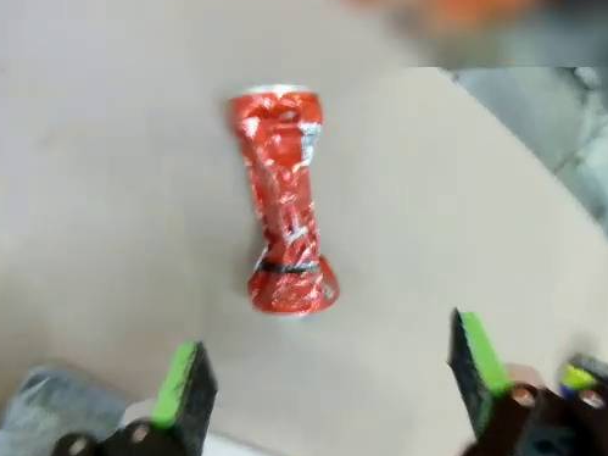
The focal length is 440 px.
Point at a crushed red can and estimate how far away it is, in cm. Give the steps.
Position in the image: (274, 117)
Edge pixels: (273, 86), (297, 315)
Size in pixels = √((297 - 273)² + (315 - 86)²) = 230 px
True size ≈ 11.8 cm
Distance = focal length × true size / size in pixels = 440 × 11.8 / 230 = 22.6 cm
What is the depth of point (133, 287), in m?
0.24
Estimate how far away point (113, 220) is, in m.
0.24
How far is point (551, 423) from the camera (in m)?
0.08
